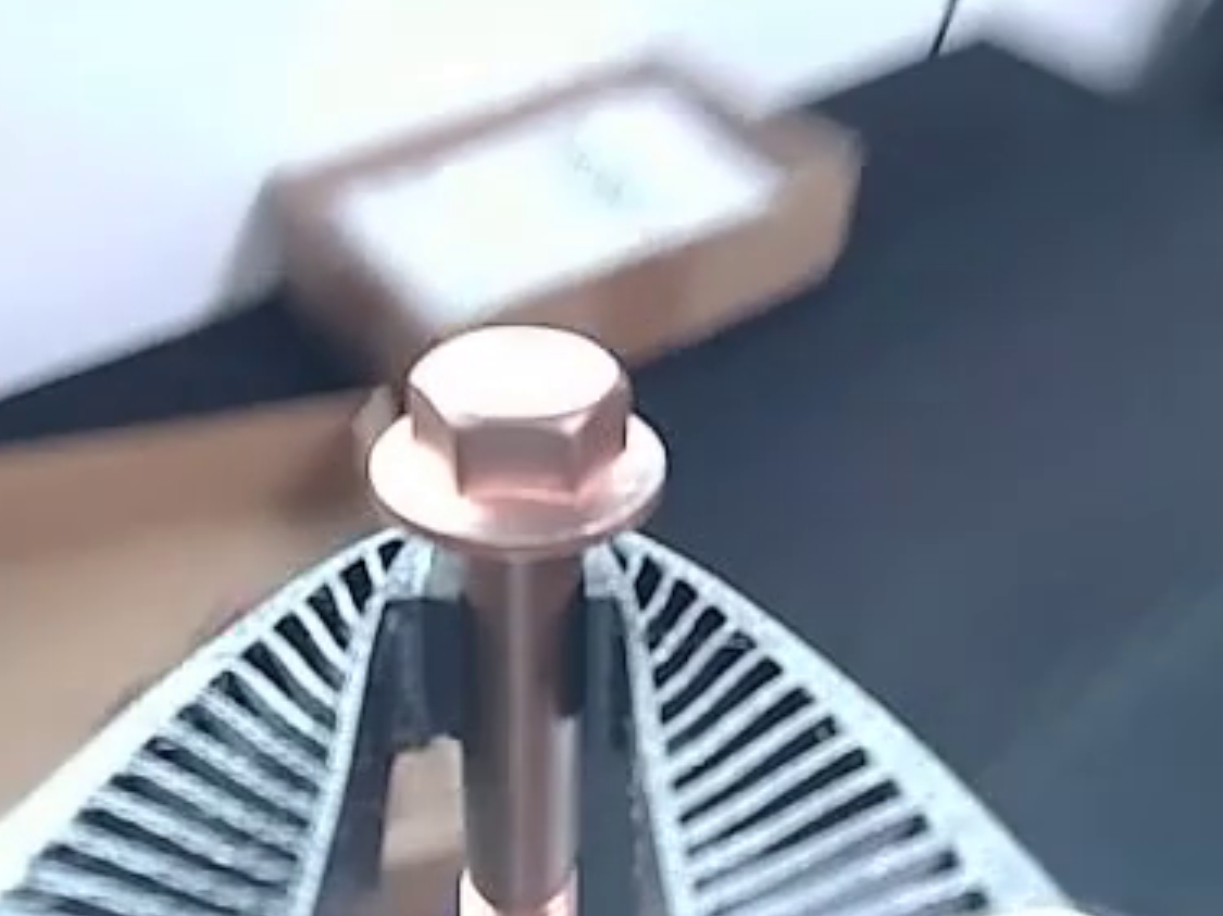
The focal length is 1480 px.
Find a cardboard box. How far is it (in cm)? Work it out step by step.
Location: (621, 206)
Endpoints: (309, 315), (854, 144)
Size in the image = sqrt((854 - 309)^2 + (315 - 144)^2) = 571 px
Actual size ≈ 23.5 cm
Depth = focal length * actual size / size in the image = 1480 * 23.5 / 571 = 60.9 cm
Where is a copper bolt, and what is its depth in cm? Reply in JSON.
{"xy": [516, 461], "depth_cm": 11.3}
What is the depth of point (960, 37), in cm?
81.4
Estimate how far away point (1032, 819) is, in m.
0.426
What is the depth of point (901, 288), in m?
0.644
